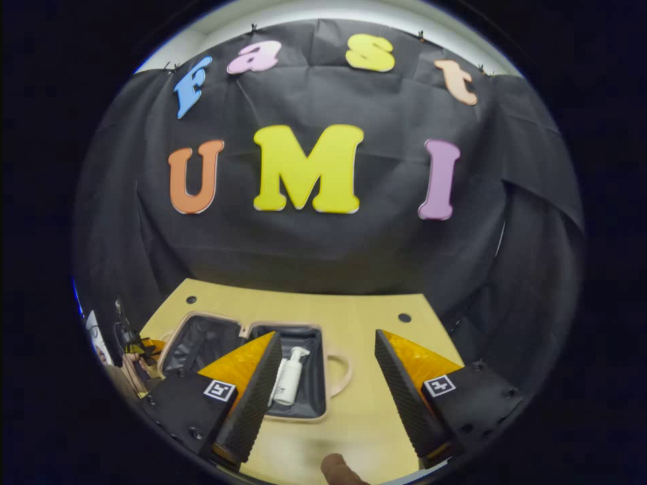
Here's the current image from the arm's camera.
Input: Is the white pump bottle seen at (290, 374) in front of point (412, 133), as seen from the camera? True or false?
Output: true
